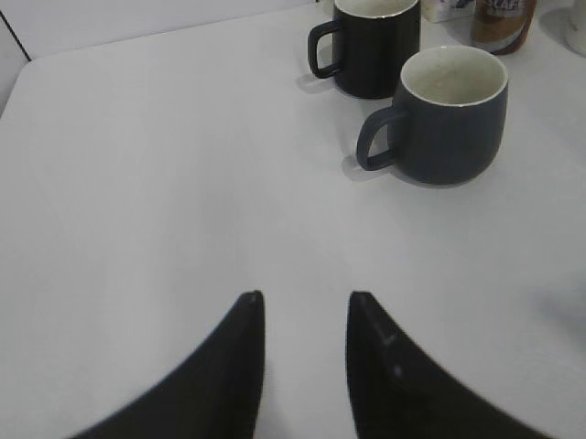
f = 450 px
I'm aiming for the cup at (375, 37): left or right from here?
right
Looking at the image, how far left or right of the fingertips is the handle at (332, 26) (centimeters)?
right: 3.2 cm
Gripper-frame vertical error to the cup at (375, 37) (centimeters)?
up: 7.0 cm
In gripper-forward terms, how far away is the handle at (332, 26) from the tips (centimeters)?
35.9 cm
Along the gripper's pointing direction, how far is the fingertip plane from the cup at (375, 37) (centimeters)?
34.5 cm
